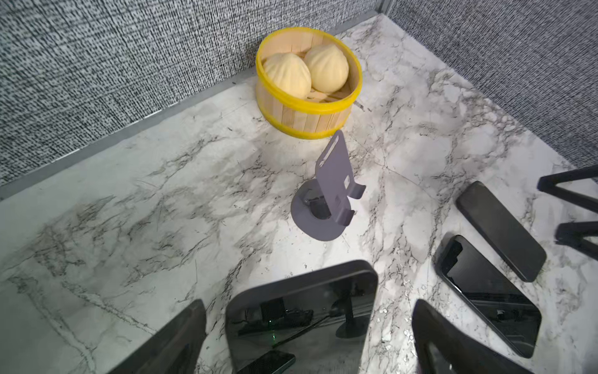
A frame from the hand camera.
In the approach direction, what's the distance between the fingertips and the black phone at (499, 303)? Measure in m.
The black phone at (499, 303): 0.122 meters.
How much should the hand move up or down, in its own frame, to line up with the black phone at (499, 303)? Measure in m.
The up/down offset of the black phone at (499, 303) from the tool axis, in the gripper frame, is 0.162 meters down.
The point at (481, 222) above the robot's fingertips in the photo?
Yes.
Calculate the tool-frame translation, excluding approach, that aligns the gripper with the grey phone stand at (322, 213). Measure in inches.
You'd move 0.9 inches to the right and 2.6 inches down.
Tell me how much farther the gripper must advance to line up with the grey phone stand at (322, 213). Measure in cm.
Roughly 17.6 centimeters ahead of the tips.
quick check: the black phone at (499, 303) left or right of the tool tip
Right, no doubt.
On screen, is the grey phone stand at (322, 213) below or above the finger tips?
The grey phone stand at (322, 213) appears above the finger tips in the picture.
